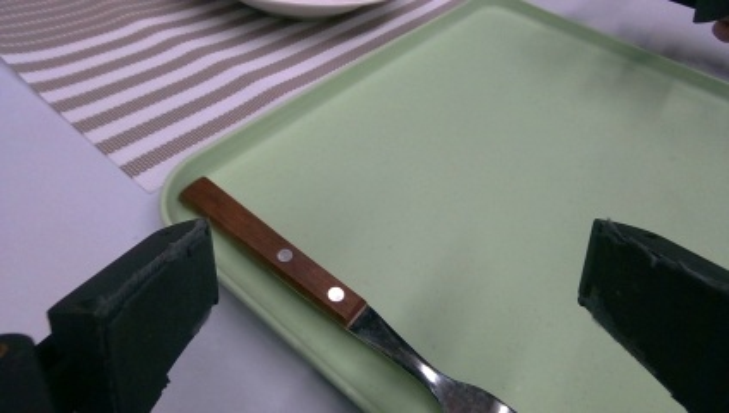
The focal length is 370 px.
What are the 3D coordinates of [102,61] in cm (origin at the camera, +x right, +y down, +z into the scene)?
(-17.2, -9.6, 24.3)

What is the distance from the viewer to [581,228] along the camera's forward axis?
0.20 m

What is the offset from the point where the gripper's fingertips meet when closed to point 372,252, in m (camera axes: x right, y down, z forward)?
(-0.006, 0.014, 0.061)

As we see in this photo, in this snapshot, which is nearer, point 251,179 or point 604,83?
point 251,179

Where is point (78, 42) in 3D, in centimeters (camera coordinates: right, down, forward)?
(-19.5, -11.2, 25.1)

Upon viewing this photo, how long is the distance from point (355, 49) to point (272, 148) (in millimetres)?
131

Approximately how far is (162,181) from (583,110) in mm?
283

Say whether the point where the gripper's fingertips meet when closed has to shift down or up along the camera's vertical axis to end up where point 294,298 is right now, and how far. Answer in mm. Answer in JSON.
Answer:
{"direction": "down", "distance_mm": 31}

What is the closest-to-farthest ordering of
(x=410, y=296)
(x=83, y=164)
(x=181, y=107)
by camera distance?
1. (x=410, y=296)
2. (x=83, y=164)
3. (x=181, y=107)

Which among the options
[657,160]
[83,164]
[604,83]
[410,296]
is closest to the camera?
[410,296]

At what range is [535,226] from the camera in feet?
0.65

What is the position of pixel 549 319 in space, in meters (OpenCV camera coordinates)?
(0.082, 0.050, 0.165)

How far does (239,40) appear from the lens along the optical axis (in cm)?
27.8

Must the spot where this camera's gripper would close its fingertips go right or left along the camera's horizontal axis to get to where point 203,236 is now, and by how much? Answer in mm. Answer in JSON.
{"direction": "left", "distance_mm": 44}

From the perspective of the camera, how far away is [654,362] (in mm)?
70

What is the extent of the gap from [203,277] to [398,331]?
0.09 m

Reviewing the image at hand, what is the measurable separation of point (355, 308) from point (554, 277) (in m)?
0.10

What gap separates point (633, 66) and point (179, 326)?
15.78 inches

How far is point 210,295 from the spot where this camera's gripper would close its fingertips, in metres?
0.06

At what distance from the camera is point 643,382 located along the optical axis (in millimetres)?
152

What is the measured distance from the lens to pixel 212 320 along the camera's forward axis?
149 millimetres

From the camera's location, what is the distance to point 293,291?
157mm

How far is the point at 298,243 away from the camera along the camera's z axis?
0.17m

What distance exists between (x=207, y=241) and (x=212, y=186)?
10.2 cm

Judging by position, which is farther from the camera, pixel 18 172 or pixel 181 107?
pixel 181 107

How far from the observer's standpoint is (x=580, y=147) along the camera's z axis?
0.806ft

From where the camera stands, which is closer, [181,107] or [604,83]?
[181,107]
